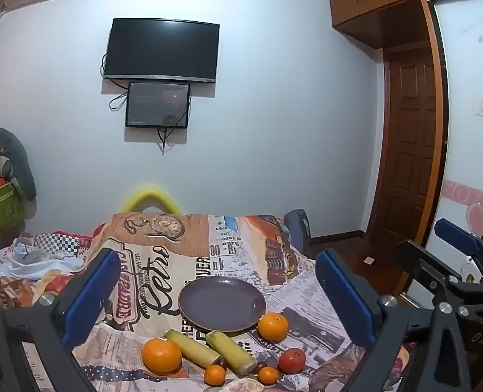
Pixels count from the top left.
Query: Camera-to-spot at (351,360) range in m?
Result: about 0.34 metres
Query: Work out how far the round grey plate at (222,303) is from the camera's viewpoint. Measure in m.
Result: about 0.50 metres
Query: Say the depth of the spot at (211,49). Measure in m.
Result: about 1.30 metres
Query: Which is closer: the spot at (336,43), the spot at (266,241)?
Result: the spot at (266,241)
